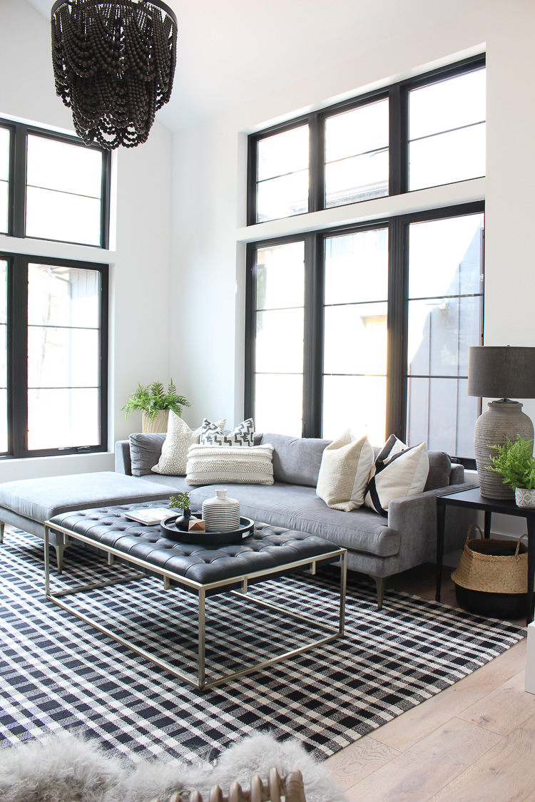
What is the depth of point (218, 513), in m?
3.06
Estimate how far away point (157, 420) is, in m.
6.06
